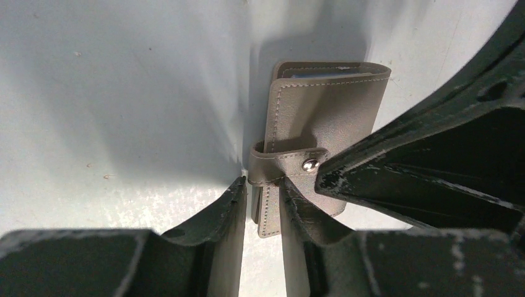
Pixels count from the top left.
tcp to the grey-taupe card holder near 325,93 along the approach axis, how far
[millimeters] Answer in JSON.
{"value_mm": 25}

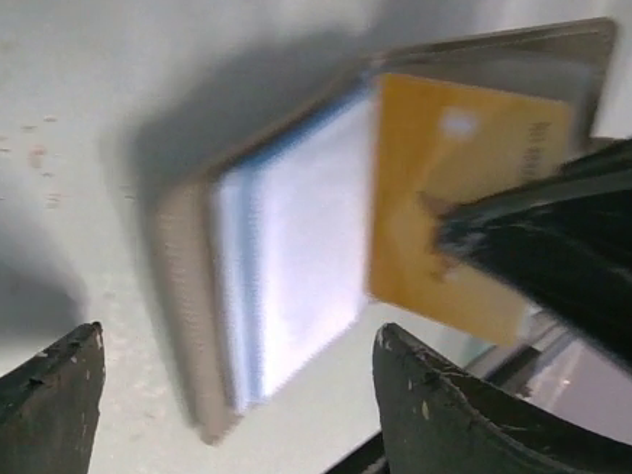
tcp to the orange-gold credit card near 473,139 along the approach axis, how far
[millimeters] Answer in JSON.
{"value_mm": 57}

